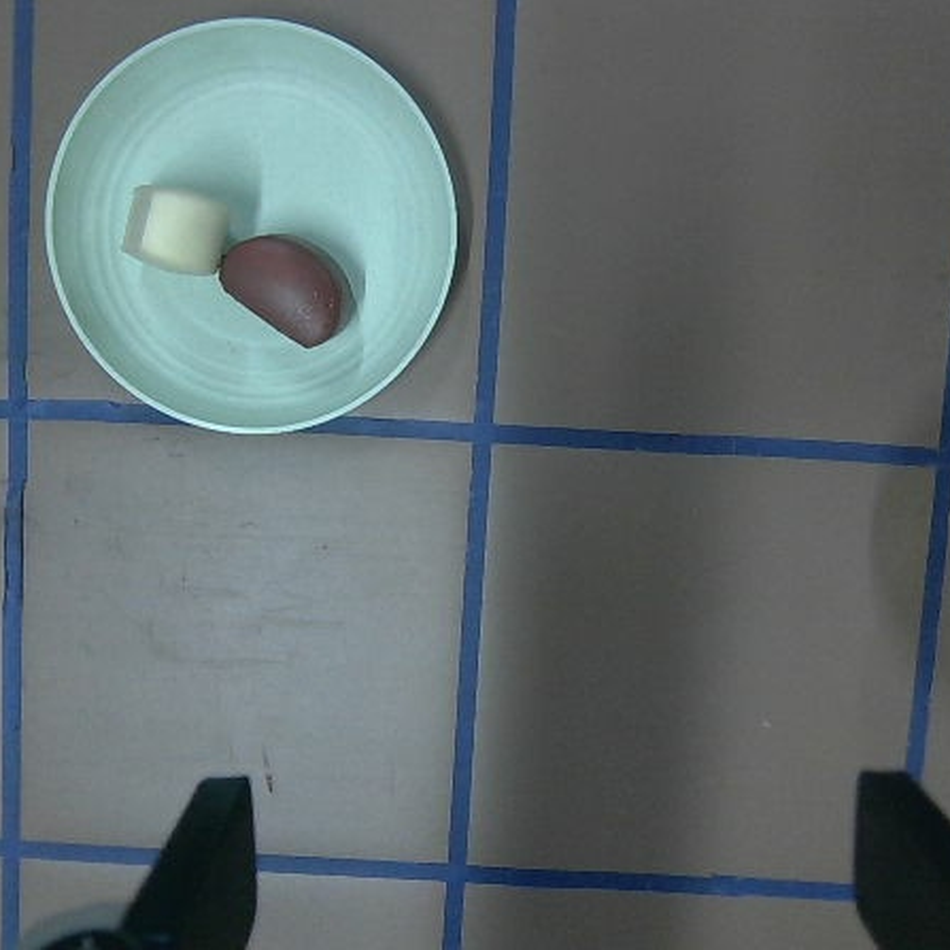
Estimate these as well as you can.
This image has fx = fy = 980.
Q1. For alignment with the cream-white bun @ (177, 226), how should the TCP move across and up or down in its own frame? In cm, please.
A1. left 14.6 centimetres, then up 12.5 centimetres

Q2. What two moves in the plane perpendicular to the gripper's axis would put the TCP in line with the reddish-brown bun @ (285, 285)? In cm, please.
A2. left 10.0 centimetres, then up 9.9 centimetres

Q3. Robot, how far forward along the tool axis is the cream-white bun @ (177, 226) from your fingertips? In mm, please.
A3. 300 millimetres

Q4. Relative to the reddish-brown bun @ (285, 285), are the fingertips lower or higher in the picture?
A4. lower

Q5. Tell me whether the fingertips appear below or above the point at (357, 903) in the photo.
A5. above

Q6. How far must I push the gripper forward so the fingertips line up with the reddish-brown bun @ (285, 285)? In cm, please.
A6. 31.5 centimetres

